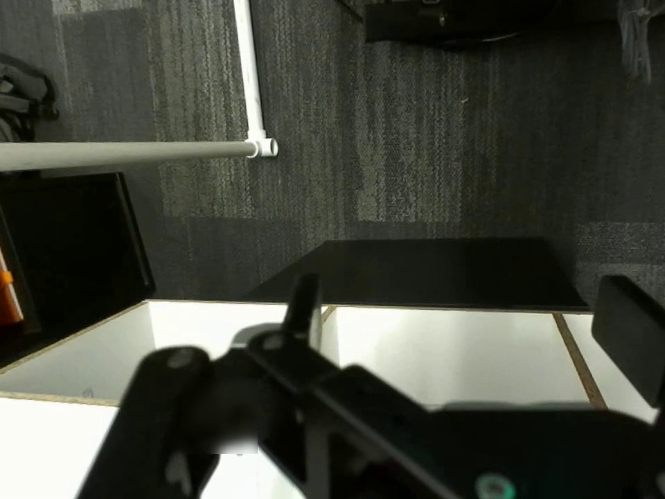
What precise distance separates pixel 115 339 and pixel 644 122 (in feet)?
3.381

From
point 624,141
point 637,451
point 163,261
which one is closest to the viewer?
point 637,451

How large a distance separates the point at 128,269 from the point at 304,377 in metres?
1.320

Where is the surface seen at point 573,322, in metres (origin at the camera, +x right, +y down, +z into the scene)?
(0.305, 0.093, 0.623)

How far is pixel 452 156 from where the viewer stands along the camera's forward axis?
43.22 inches

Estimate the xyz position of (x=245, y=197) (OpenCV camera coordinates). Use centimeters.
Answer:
(-21.0, -12.6, 125.8)

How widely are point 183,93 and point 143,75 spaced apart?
4.48 inches

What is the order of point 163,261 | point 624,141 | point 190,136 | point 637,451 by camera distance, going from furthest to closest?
point 163,261 → point 190,136 → point 624,141 → point 637,451

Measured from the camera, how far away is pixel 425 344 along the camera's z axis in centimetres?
68.8

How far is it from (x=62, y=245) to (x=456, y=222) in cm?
85.5

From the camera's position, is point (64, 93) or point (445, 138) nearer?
point (445, 138)

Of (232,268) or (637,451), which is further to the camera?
(232,268)

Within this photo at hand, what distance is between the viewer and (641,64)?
2.106 ft

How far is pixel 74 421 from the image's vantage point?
0.486 metres

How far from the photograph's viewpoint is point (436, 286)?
0.784 meters

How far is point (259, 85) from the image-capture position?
3.904ft

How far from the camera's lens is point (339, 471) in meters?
0.101

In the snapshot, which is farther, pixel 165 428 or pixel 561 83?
pixel 561 83

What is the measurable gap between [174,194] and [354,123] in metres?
0.495

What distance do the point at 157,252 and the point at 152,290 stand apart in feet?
0.346

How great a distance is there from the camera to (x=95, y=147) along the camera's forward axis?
0.749m

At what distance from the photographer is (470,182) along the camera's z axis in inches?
43.24

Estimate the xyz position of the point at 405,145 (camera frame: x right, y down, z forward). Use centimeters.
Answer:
(16.3, -23.0, 112.1)
